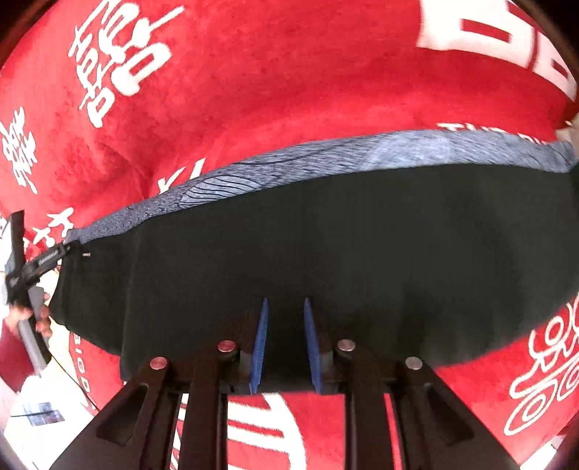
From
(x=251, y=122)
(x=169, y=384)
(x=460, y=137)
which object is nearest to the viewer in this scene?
(x=169, y=384)

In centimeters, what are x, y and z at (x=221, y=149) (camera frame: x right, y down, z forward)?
(-6.7, -8.5, 20.3)

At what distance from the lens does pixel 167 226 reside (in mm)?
194

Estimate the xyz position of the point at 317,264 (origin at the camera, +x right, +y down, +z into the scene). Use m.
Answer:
(0.018, 0.018, 0.137)

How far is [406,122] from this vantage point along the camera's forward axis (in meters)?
0.152

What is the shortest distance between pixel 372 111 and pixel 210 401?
0.212 meters

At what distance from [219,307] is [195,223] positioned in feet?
0.255

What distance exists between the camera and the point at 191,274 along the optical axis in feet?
0.546

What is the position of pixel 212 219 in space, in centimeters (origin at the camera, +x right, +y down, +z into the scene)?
(-6.3, -1.4, 17.8)

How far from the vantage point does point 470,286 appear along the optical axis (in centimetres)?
10.2

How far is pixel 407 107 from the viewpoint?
15.1 centimetres

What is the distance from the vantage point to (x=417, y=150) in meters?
0.139

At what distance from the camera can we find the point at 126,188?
24.0cm

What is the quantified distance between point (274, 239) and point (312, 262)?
3.2 cm

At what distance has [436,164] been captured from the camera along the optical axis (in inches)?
5.27

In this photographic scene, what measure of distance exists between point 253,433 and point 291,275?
0.412 feet

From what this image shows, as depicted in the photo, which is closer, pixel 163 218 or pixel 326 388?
pixel 326 388

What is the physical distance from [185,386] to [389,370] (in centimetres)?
7.7

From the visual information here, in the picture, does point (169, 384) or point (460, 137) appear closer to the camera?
point (169, 384)

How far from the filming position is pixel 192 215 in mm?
187

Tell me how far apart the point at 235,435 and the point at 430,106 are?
1.037 ft

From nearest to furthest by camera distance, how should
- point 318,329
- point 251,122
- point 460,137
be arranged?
point 318,329 → point 460,137 → point 251,122

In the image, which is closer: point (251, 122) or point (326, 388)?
point (326, 388)
